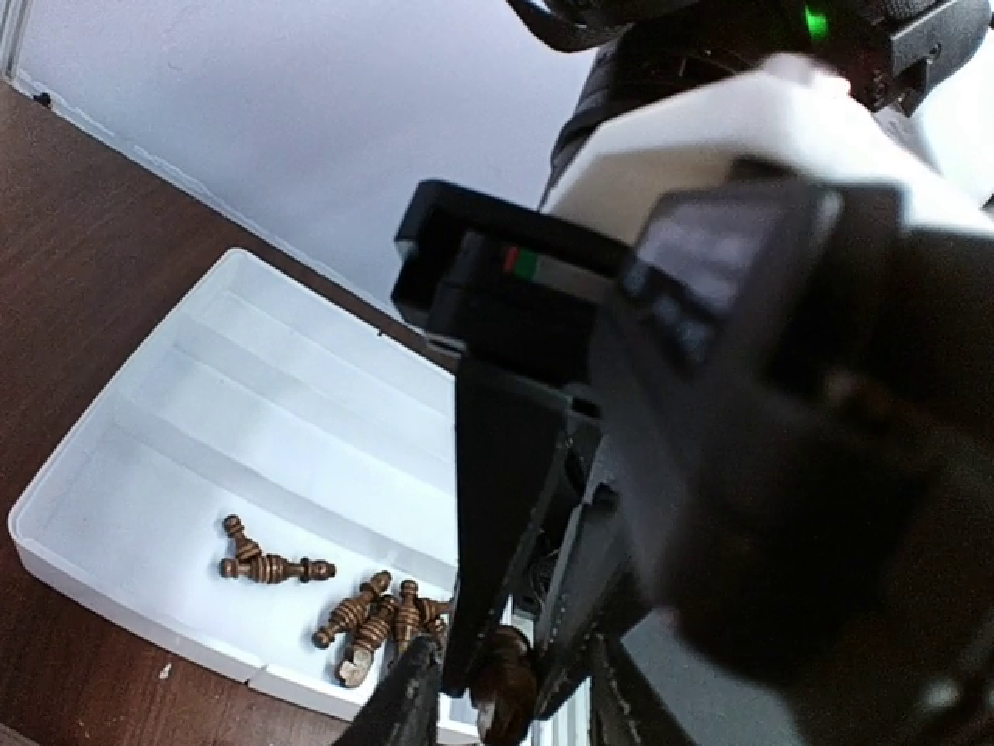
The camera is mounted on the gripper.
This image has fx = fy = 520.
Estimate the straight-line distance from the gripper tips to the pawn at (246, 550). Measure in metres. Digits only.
0.213
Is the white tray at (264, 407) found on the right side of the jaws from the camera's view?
nope
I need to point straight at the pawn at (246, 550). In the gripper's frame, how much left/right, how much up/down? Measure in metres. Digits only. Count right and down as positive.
-0.144, 0.095
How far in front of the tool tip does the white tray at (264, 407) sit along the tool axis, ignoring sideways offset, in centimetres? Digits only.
22.8
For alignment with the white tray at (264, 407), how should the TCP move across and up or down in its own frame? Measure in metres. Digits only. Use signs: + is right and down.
-0.170, 0.061
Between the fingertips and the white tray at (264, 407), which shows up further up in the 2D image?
the white tray at (264, 407)
